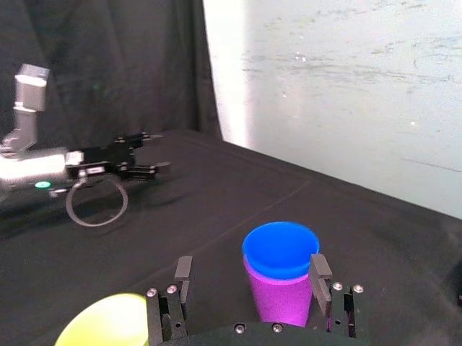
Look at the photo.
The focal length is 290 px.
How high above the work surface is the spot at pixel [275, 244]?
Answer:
7.1cm.
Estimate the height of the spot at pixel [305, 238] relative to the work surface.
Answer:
8.4cm.
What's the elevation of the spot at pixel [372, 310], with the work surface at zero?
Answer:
0.0cm.
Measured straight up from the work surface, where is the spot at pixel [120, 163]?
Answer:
10.2cm.
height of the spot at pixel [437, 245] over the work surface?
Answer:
0.0cm.
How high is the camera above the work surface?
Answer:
25.2cm.
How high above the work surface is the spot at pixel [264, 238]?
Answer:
8.0cm.
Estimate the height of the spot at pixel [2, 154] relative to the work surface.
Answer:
14.8cm.
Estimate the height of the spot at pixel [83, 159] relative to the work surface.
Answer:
11.4cm.
